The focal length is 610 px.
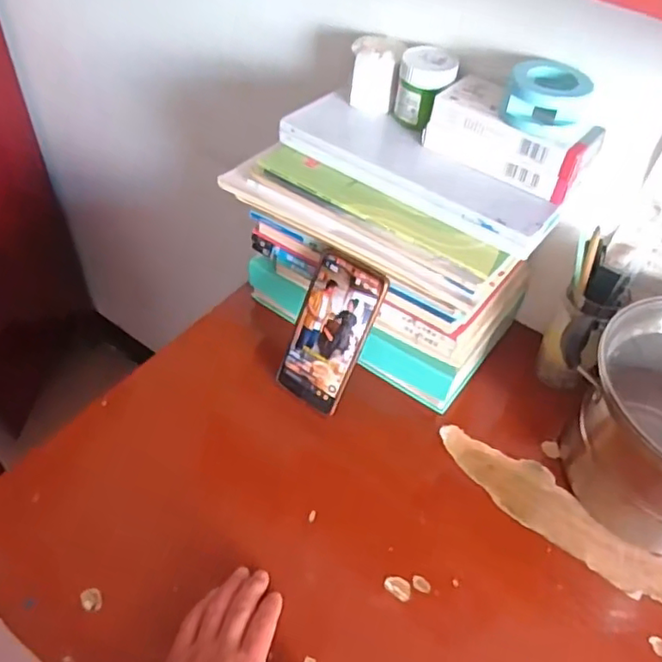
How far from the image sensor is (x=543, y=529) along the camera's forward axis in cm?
58.6

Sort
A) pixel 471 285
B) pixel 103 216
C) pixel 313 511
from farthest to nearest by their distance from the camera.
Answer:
pixel 103 216 → pixel 313 511 → pixel 471 285

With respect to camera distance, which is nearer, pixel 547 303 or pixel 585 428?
pixel 585 428

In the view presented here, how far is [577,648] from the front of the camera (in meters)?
0.510

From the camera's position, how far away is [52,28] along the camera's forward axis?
105.6cm

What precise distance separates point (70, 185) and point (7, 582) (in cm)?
98.7

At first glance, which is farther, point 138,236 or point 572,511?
point 138,236

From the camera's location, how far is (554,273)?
0.722 meters

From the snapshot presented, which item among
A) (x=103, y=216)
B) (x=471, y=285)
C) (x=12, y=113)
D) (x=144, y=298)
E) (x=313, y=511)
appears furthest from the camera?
(x=144, y=298)

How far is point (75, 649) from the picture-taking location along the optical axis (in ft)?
1.586

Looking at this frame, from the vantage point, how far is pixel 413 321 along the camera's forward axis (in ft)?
1.965

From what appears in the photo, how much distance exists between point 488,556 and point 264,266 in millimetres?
392

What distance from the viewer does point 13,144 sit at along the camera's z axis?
1158mm

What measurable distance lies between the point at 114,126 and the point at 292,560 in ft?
3.272

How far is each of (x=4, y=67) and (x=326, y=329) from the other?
2.767 ft

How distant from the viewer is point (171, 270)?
1.488 m

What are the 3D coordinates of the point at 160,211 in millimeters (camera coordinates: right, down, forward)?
(-387, -272, 1384)

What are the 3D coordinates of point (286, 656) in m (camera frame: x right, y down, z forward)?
(-0.035, 0.261, 0.489)

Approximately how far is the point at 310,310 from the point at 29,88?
834 mm

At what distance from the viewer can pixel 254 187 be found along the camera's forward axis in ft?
2.011

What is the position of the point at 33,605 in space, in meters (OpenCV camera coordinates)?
(-0.245, 0.226, 0.501)

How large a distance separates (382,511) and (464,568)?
0.295 ft

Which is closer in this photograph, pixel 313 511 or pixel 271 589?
pixel 271 589
